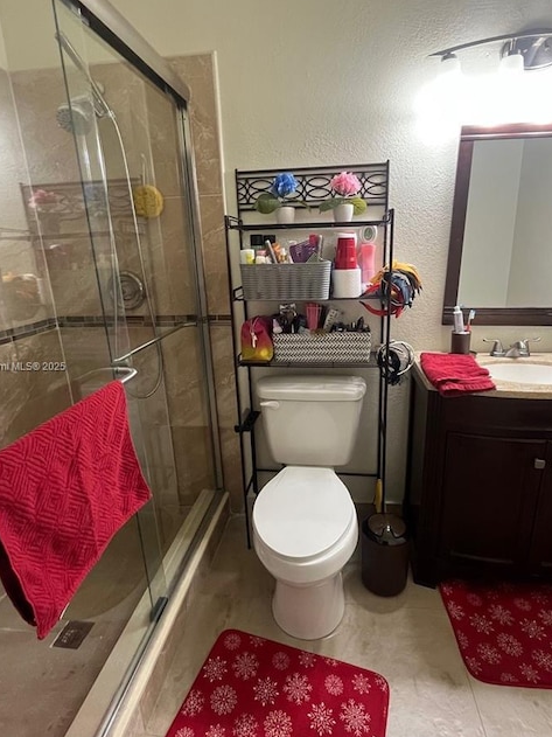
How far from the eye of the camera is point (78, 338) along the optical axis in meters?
1.59

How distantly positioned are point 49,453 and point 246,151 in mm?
1321

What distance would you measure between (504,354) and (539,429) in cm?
41

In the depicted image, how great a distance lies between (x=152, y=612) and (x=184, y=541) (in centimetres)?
33

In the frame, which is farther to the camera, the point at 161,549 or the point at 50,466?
the point at 161,549

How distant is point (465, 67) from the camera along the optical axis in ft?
4.59

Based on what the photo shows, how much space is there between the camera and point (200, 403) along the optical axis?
1802 millimetres

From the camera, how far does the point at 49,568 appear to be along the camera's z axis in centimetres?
82

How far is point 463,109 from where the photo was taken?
1.42m

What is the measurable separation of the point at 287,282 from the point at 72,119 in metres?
0.84

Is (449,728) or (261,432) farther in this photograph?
(261,432)

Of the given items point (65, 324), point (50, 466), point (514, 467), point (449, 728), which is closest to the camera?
point (50, 466)

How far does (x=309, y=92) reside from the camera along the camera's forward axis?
148 cm

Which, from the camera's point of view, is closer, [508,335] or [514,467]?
[514,467]

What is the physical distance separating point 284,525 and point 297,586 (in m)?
0.21

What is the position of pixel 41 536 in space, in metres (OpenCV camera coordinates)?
(-0.47, 0.34, 0.81)

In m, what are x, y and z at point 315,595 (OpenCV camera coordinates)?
(0.14, 0.77, 1.33)

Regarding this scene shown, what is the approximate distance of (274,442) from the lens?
1.62 metres

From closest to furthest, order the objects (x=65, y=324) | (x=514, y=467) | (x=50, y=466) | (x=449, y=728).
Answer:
(x=50, y=466) < (x=449, y=728) < (x=514, y=467) < (x=65, y=324)

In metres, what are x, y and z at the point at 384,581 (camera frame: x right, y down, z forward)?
(0.42, 0.81, 1.49)

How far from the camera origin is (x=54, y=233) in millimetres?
1518

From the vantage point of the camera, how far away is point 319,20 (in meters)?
1.42

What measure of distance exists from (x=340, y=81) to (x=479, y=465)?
1495 mm
